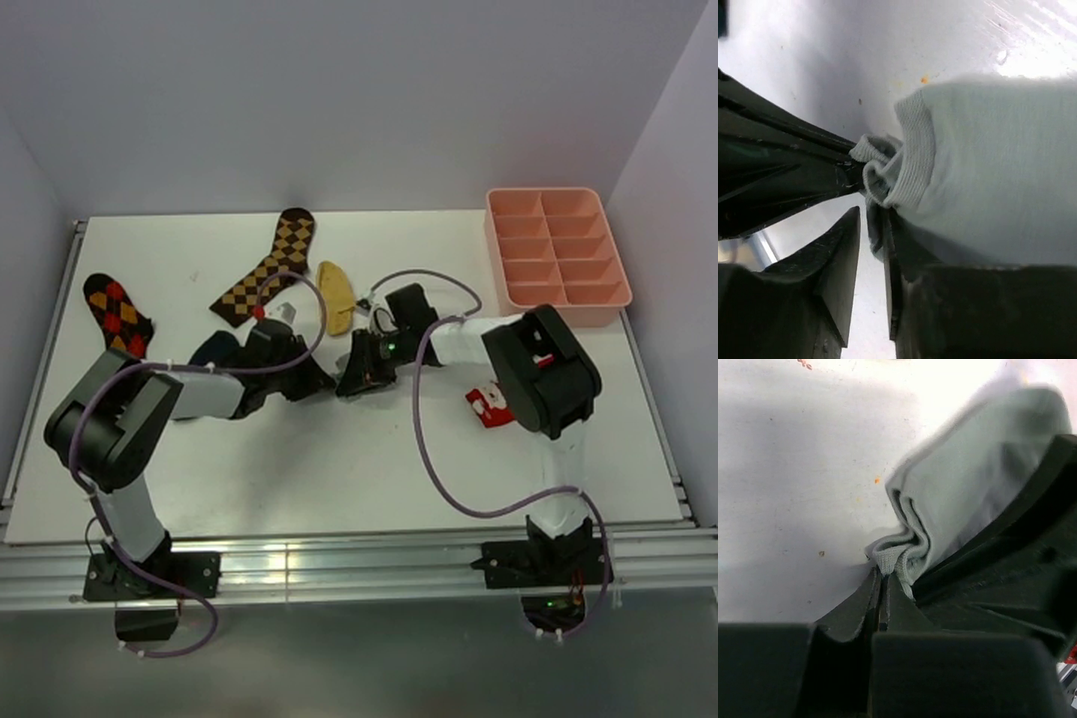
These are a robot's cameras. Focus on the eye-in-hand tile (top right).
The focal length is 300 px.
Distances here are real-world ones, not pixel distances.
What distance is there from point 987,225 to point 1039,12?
0.066m

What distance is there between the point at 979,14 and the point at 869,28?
2.08 inches

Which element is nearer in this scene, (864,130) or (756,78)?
(864,130)

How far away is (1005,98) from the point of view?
8.9 cm

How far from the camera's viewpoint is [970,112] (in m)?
0.095

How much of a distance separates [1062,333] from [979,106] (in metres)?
0.074

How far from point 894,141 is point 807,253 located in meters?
0.060

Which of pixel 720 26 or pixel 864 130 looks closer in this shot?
pixel 864 130

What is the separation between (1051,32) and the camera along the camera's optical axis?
7.5 cm

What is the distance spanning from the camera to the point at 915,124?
10.2 cm

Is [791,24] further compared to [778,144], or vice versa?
[791,24]

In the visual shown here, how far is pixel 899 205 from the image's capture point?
4.74 inches

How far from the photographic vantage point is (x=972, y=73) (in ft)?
0.310

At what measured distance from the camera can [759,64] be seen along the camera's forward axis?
22.6 cm

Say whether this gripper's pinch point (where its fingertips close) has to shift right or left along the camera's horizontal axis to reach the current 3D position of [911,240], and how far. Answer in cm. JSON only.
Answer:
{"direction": "right", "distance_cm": 1.8}

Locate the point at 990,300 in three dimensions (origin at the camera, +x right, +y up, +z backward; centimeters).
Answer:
(1.0, -1.3, -3.2)

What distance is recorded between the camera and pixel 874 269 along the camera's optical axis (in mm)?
183

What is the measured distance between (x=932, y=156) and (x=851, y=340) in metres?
0.216

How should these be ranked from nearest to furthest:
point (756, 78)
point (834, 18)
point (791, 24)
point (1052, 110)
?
point (1052, 110), point (834, 18), point (791, 24), point (756, 78)

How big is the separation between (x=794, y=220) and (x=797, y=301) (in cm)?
24.1

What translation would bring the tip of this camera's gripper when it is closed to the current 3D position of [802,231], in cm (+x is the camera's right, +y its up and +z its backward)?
(-7.3, -3.0, -11.6)

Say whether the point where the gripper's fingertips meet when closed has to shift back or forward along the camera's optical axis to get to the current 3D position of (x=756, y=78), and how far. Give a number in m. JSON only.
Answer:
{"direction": "forward", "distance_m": 0.090}

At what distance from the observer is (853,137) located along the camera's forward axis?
0.512 feet

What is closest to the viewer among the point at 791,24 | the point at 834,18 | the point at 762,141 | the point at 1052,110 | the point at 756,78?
the point at 1052,110

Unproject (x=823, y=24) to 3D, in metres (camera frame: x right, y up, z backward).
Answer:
(-0.038, 0.079, -0.146)

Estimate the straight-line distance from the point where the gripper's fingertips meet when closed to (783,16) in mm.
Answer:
133

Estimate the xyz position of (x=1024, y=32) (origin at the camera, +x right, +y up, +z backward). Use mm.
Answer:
(34, 39, -80)
